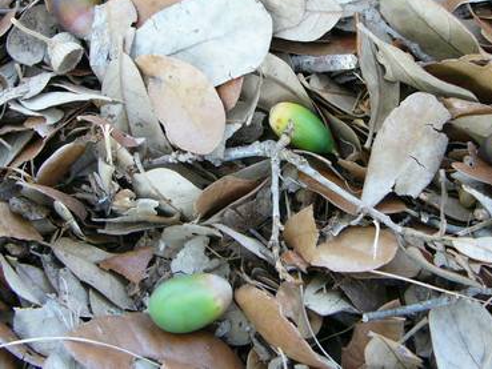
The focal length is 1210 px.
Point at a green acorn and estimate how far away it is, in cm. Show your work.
Location: (190, 303)
Opposite edges: (150, 313), (232, 289)
Apparent size = sqrt((232 - 150)^2 + (313 - 289)^2) = 85 px
Real size: about 2.1 cm
Distance from the camera = focal length * real size / apparent size = 1210 * 2.1 / 85 = 29.9 cm
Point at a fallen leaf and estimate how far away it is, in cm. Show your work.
Location: (210, 35)
Opposite edges: (135, 36), (271, 33)
Apparent size = sqrt((271 - 135)^2 + (36 - 33)^2) = 136 px
Real size: about 3.4 cm
Distance from the camera = focal length * real size / apparent size = 1210 * 3.4 / 136 = 30.2 cm
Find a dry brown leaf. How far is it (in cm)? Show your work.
Location: (407, 149)
Opposite edges: (372, 205), (435, 97)
Apparent size = sqrt((435 - 372)^2 + (205 - 97)^2) = 125 px
Real size: about 3.1 cm
Distance from the camera = focal length * real size / apparent size = 1210 * 3.1 / 125 = 30.0 cm
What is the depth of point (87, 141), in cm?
30.5
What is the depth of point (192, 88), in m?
0.302
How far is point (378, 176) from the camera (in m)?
0.295
